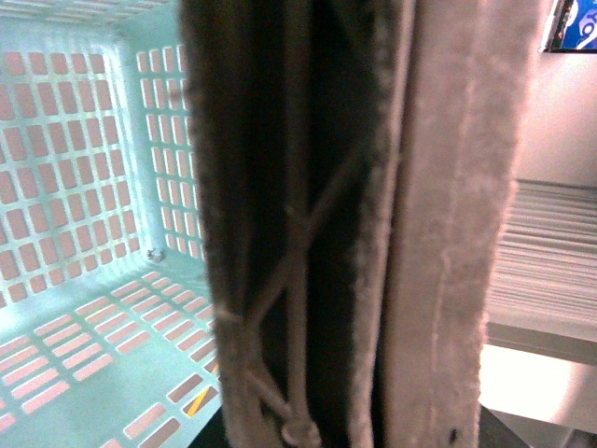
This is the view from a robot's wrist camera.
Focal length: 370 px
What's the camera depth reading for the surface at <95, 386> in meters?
~0.235 m

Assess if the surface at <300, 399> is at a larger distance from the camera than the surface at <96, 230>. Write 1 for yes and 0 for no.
0

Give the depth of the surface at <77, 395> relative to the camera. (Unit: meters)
~0.229 m

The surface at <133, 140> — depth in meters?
~0.311 m

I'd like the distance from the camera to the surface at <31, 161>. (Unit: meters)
~0.258 m

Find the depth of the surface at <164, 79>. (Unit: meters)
~0.282 m

